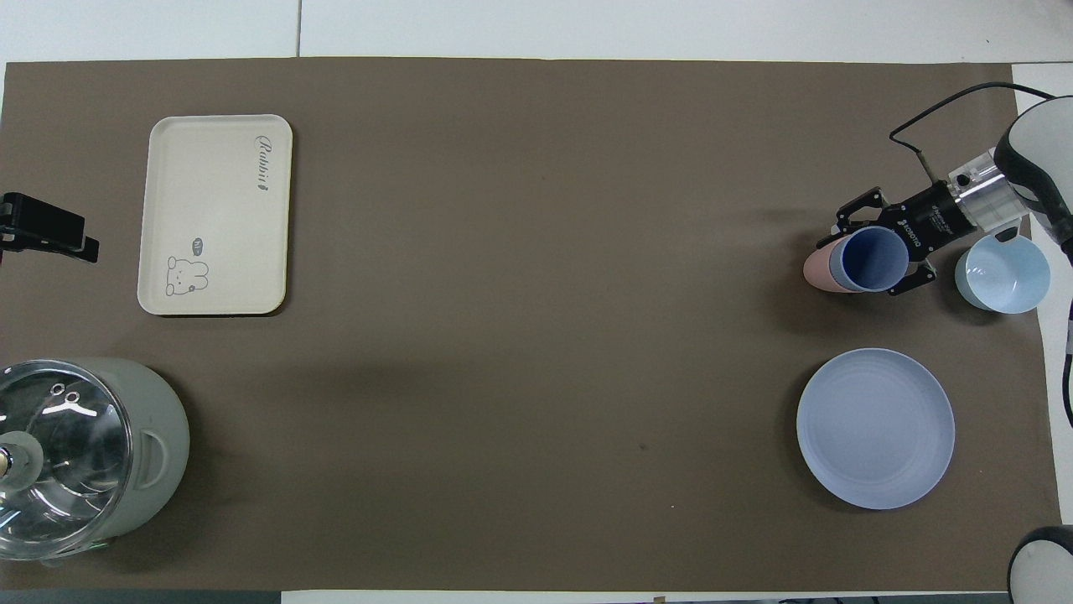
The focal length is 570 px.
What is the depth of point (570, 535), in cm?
81.8
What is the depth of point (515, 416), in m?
0.843
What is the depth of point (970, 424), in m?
0.839
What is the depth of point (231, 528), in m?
0.814
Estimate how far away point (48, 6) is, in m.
0.923
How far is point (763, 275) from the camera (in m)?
0.859
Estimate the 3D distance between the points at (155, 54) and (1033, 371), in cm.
142.1
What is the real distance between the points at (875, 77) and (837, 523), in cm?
67.8
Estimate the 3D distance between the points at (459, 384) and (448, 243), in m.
0.213
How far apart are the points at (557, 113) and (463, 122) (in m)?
0.146
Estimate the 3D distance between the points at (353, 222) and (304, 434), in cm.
32.2
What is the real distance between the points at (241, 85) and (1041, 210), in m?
1.046
